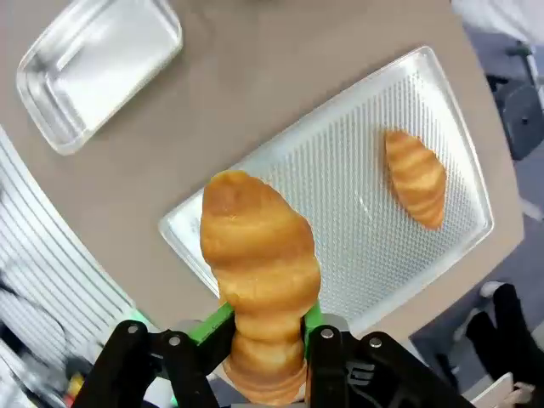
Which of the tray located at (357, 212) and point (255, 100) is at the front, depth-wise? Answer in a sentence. Point (255, 100) is in front.
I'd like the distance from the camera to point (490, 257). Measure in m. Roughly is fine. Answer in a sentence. The depth is 0.45 meters.
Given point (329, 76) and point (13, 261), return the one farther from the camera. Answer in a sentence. That would be point (13, 261).
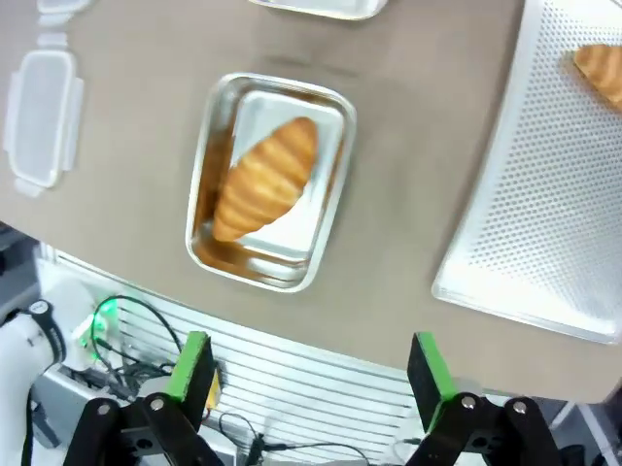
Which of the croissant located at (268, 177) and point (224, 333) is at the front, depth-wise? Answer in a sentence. The croissant located at (268, 177) is in front.
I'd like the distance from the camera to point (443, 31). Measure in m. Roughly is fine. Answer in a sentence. The depth is 0.28 meters.
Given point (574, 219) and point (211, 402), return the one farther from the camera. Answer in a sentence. That would be point (211, 402).
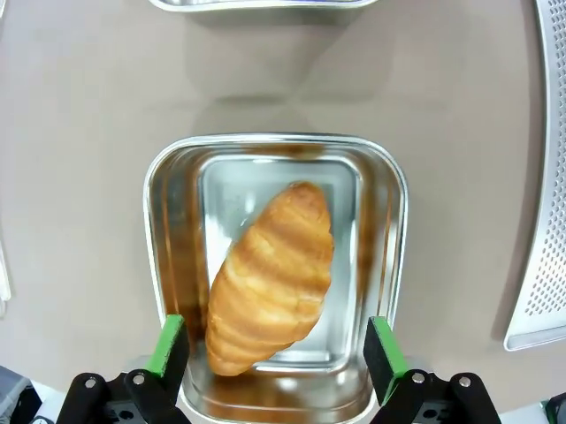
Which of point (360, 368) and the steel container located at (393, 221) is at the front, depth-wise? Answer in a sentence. The steel container located at (393, 221) is in front.
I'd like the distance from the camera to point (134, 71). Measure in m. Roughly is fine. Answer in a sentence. The depth is 0.18 meters.
